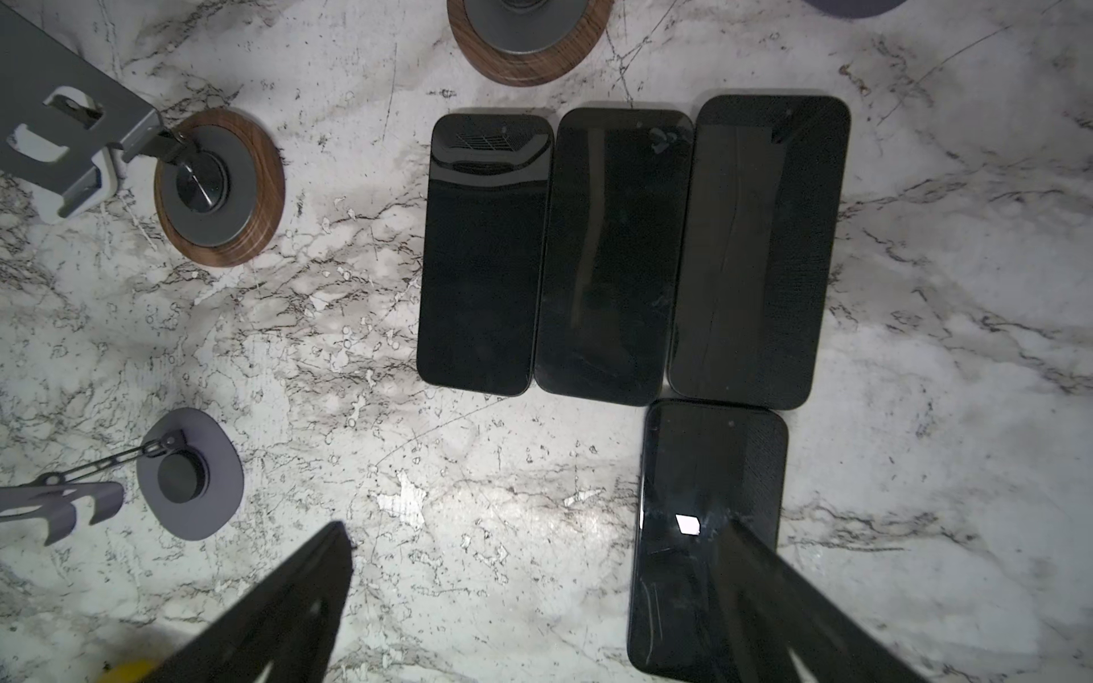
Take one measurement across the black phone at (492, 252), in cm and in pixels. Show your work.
Actual span ≈ 6.9 cm
Endpoints: (424, 246), (541, 257)
Apparent span = √((541 − 424)² + (257 − 246)²) = 118 px
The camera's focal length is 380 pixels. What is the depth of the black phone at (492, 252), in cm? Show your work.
Distance from the camera = focal length × actual span / apparent span = 380 × 6.9 / 118 = 22.2 cm
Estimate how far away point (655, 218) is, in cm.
20.2
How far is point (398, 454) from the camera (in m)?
0.240
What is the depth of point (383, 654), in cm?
24.7
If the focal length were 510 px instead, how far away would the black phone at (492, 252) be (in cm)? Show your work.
Distance from the camera = focal length × actual span / apparent span = 510 × 6.9 / 118 = 29.8 cm
